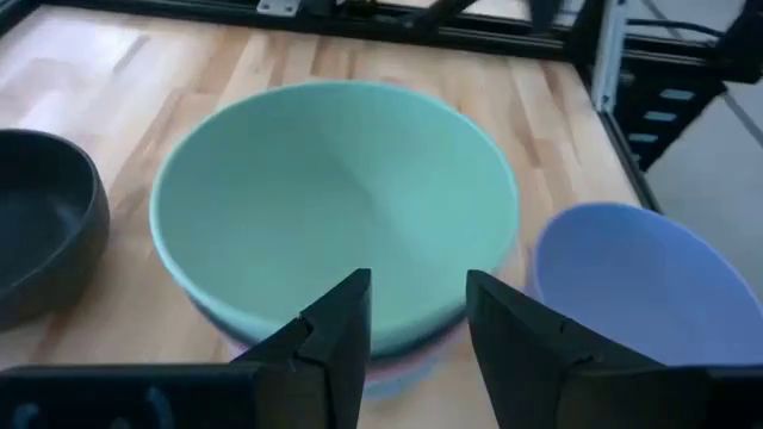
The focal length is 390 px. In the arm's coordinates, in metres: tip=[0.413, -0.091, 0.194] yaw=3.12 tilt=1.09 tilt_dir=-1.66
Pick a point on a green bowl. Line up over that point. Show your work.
Green bowl: at (335, 192)
Where the gripper would land: below the image
Offset right in the image ≈ -0.031 m
Offset up in the image ≈ 0.100 m
Image right, in the arm's axes = (cos(yaw), sin(yaw)) = (cos(3.12), sin(3.12)) = (-1.000, 0.022)
Image up, in the arm's axes = (-sin(yaw), cos(yaw)) = (-0.022, -1.000)
Move = offset right × image right + offset up × image up = -0.031 × (-1.000, 0.022) + 0.100 × (-0.022, -1.000) = (0.029, -0.101) m
Goal = tip + move = (0.413, -0.091) + (0.029, -0.101) = (0.442, -0.192) m
Length of the move = √(0.029² + (-0.101)²) = 0.105 m
Lined up already (within 0.02 m)? 0.105 ≥ 0.02, so no
